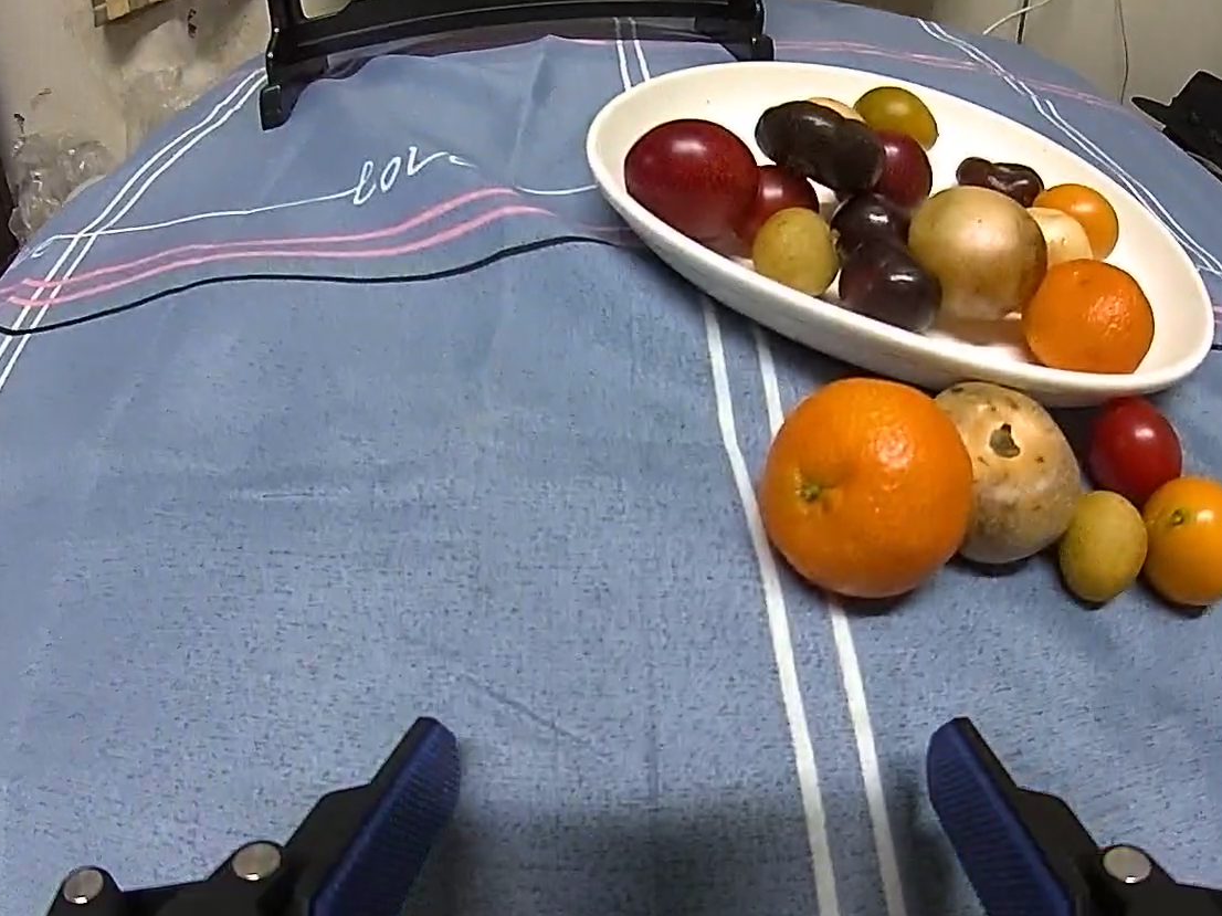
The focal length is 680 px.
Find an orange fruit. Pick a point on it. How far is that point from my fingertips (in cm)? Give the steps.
Where the fingertips would meet: at (688, 717), depth ≈ 13.1 cm
Orange fruit: at (864, 494), depth ≈ 12.3 cm
Forward = object depth − fingertip depth = 12.3 − 13.1 = -0.8 cm
Right of the fingertips ≈ 3.3 cm
Down from the fingertips ≈ -4.3 cm
Straight-line distance = √(forward² + right² + down²) = √((-0.8)² + 3.3² + (-4.3)²) = 5.5 cm
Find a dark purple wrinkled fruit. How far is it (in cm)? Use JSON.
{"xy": [883, 284], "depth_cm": 18.2}
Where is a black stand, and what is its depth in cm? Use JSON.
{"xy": [723, 6], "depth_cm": 39.6}
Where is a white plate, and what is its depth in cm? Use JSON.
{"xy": [729, 95], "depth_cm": 27.8}
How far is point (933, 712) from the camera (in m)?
0.136
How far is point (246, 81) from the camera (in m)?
0.353
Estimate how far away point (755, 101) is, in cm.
28.4
